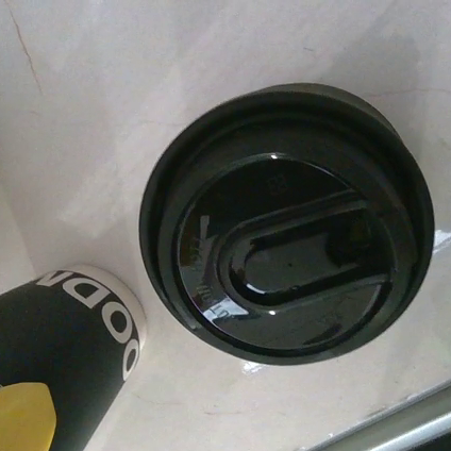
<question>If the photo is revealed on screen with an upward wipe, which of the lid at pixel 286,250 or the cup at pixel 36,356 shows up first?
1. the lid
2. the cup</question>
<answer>2</answer>
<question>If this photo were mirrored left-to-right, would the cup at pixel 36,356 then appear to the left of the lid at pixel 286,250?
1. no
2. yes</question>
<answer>1</answer>
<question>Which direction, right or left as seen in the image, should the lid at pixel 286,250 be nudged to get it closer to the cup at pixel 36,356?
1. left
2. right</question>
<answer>1</answer>
